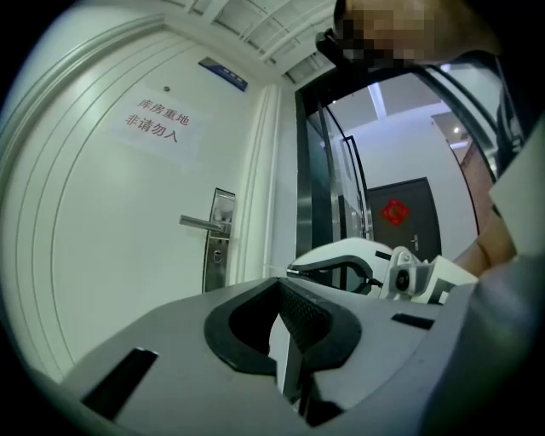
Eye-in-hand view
1. What is the Euclidean distance between the surface at x=169, y=124 and the lock plate at pixel x=219, y=248?
41.6 cm.
2. What distance separates the surface at x=204, y=176 from the surface at x=391, y=219?
417.0 cm.
3. Along the viewing direction, how far away is the lock plate at pixel x=219, y=248?
35.5 cm.
4. Please tell me the depth of the surface at x=291, y=106 as seen from the camera.
83.5 cm.
5. How far do you reckon the surface at x=291, y=106 is from the surface at x=353, y=209?
94.5 cm.
6. How far is the surface at x=381, y=197 from the surface at x=302, y=125?
361.3 cm.
